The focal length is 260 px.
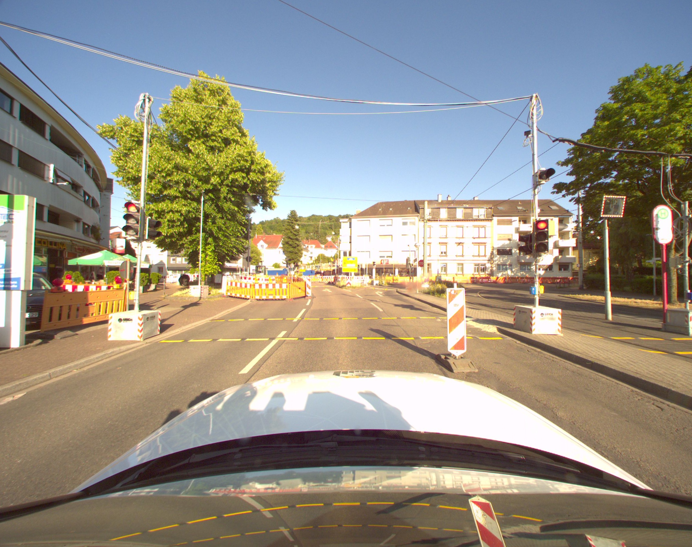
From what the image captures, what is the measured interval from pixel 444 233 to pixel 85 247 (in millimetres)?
47350

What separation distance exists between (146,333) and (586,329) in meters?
12.0

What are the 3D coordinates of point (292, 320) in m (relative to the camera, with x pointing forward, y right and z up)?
(8.57, -1.93, -1.59)

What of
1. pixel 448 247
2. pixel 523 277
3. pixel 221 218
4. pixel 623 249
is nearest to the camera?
pixel 221 218

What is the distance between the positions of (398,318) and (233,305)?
27.4 feet

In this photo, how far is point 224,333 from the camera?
266 inches

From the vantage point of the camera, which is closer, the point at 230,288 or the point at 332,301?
the point at 332,301

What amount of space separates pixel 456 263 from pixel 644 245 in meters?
24.7

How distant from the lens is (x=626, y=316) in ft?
33.8

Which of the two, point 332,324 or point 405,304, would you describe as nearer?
point 332,324

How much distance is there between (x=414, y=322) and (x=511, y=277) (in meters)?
41.3

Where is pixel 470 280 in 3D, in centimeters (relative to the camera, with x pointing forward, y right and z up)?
(4088, 1892, -133)

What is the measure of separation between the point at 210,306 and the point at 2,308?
280 inches

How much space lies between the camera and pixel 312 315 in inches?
375

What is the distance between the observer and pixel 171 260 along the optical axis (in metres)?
60.7

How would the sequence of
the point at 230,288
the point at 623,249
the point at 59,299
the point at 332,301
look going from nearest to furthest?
the point at 59,299
the point at 332,301
the point at 230,288
the point at 623,249

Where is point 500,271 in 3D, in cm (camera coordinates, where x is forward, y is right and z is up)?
(4661, 2687, 13)

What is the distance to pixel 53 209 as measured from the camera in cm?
1884

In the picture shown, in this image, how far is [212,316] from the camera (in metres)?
9.96

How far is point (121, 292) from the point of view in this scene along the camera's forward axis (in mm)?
8266

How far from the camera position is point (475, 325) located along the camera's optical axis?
761 cm

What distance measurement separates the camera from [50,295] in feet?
20.7
